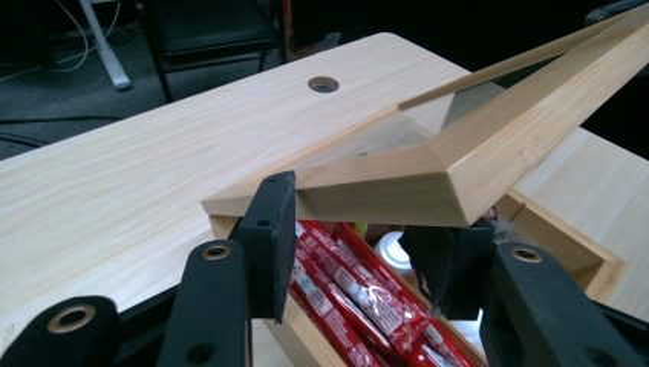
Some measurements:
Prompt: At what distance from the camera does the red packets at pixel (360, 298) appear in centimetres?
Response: 21.4 cm.

